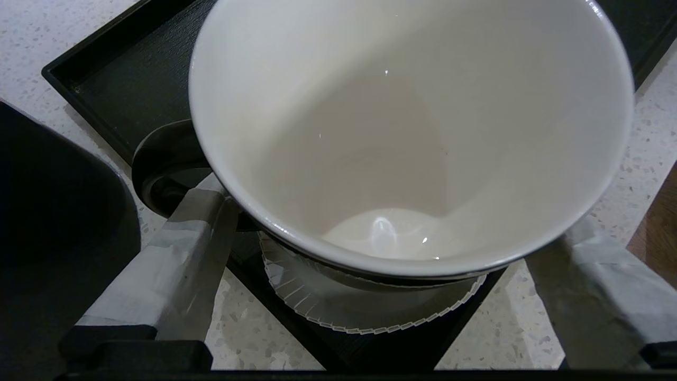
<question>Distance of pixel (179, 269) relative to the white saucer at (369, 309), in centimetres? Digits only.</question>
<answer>7.8</answer>
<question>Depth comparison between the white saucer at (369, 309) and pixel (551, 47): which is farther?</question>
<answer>white saucer at (369, 309)</answer>
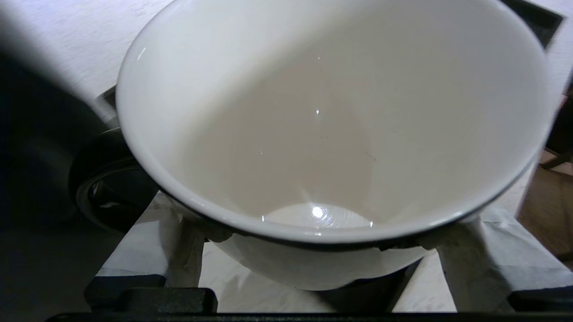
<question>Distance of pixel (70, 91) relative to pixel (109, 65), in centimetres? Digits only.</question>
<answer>4.2</answer>
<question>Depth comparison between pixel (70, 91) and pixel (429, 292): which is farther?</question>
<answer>pixel (70, 91)</answer>
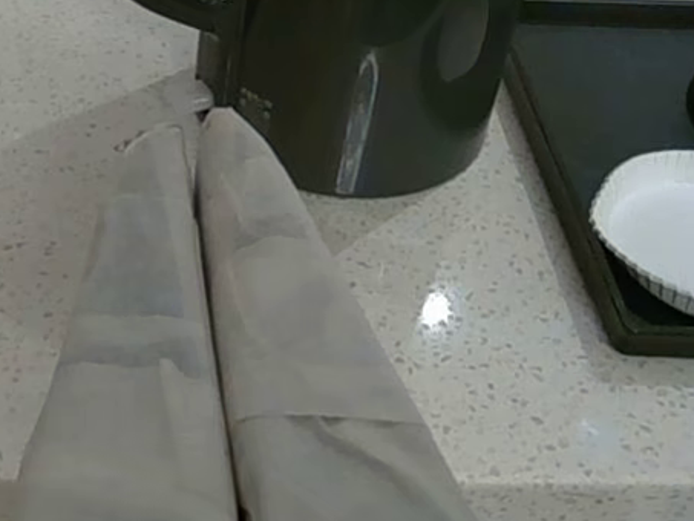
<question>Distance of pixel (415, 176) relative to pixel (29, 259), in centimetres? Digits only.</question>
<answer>17.1</answer>
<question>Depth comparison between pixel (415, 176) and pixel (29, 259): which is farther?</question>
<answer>pixel (415, 176)</answer>
